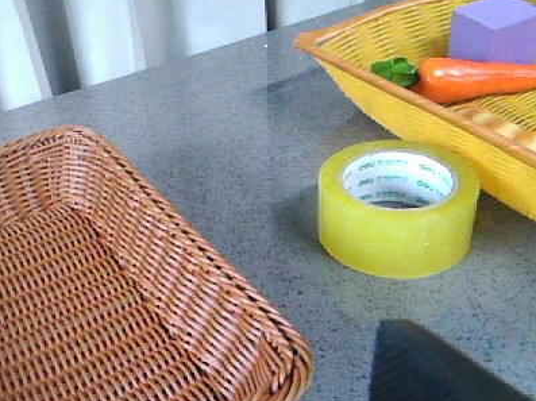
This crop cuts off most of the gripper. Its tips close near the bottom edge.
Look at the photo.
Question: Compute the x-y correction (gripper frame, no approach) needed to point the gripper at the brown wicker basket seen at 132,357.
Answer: left: 3.2 cm; down: 15.9 cm

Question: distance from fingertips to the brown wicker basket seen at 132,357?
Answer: 30.1 cm

